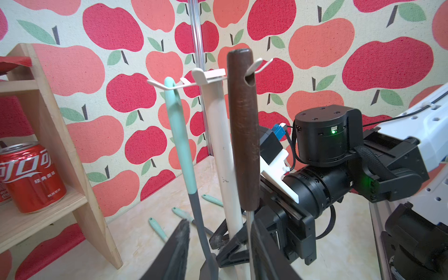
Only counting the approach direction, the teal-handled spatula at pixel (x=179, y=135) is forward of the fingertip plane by 63mm.
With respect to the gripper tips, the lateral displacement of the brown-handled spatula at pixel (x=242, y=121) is 13mm right.
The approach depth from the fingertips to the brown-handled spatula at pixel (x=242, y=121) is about 29mm.
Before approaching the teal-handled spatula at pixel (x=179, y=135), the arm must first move 37mm left and 26mm up.
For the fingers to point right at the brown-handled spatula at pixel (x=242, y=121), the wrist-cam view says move up.
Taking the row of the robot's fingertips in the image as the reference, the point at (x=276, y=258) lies below it.
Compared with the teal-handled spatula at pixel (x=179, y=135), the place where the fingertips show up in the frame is lower.
